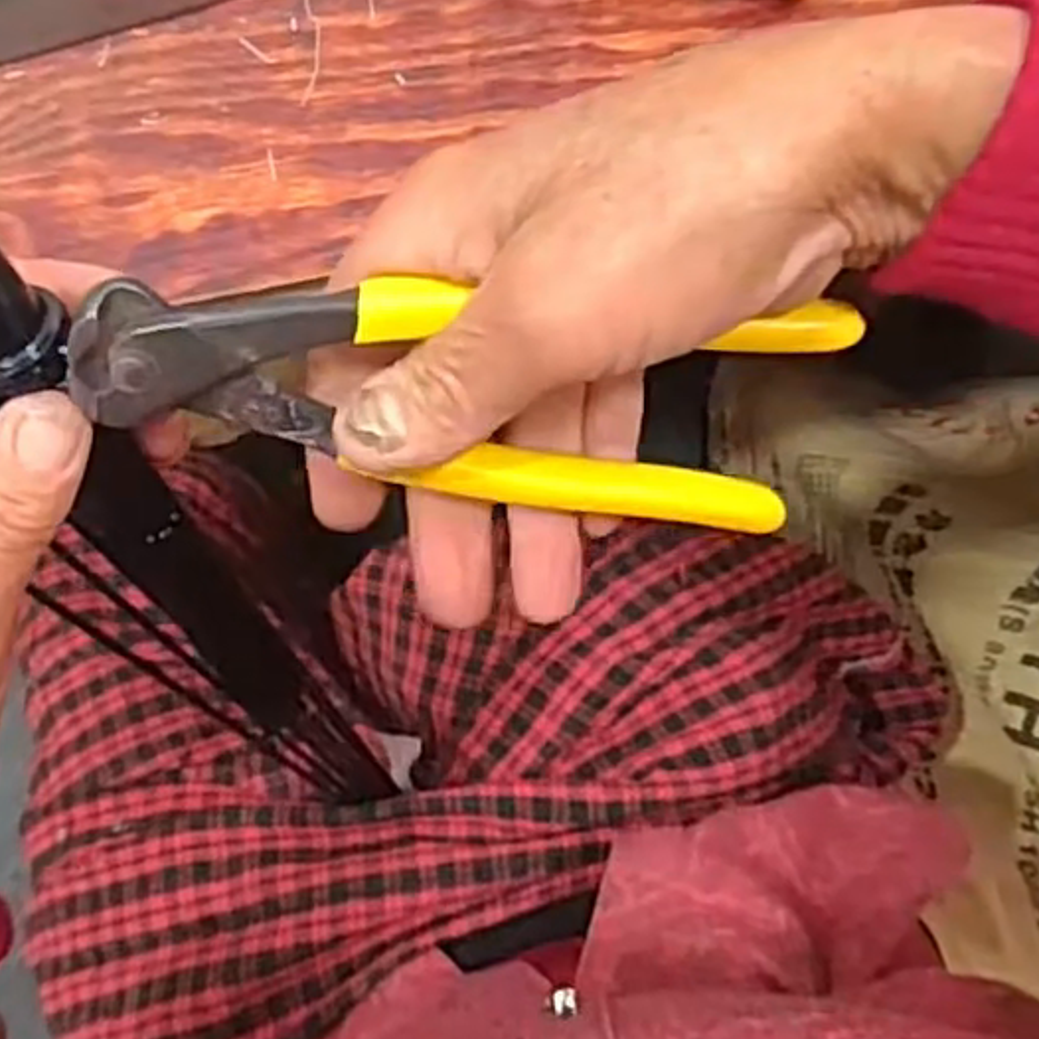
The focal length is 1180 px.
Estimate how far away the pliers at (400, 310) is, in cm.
26.1
